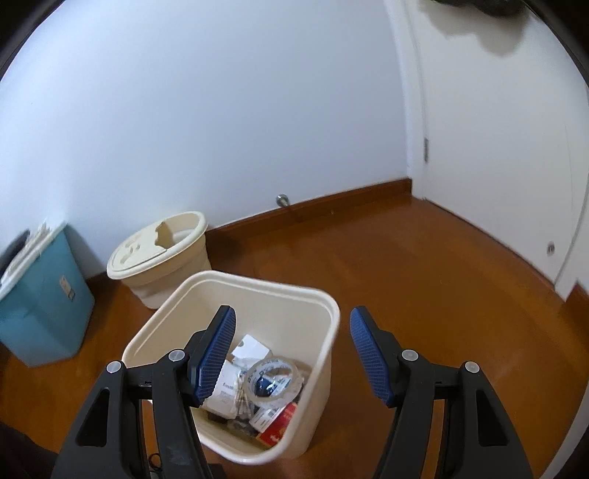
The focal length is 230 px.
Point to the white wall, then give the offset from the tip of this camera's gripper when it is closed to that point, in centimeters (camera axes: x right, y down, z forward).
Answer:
[220,110], offset (-25.7, -53.8, 53.8)

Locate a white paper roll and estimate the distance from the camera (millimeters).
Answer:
(224, 390), 313 millimeters

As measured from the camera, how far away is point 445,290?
21.02 inches

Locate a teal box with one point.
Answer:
(40, 309)

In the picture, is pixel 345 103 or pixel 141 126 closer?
pixel 141 126

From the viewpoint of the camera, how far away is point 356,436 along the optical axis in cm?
29.6

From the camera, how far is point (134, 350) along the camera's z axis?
227mm

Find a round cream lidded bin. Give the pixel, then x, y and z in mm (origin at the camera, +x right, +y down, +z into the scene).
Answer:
[161, 254], at (-351, 6, 539)

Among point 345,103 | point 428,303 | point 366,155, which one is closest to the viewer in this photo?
point 428,303

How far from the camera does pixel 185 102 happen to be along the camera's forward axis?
0.61 m

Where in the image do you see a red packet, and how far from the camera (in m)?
[279,423], 0.257 m

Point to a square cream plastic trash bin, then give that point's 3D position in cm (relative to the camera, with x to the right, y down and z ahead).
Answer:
(324, 313), at (3.8, 7.4, 26.2)

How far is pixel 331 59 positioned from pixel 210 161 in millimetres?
642

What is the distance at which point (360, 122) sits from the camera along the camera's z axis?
0.84 metres

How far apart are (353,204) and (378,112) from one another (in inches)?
18.20

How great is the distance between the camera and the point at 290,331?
321 millimetres

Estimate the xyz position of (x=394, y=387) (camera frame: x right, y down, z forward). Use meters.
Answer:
(0.037, 0.049, 0.066)

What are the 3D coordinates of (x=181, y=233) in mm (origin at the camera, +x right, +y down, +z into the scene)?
(-401, -67, 753)

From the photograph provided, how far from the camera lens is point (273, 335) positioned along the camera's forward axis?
34.7cm

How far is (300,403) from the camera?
0.16m

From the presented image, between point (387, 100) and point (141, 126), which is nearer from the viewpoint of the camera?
point (141, 126)

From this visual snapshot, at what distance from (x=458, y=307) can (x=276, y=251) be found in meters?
0.63

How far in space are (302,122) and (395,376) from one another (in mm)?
899
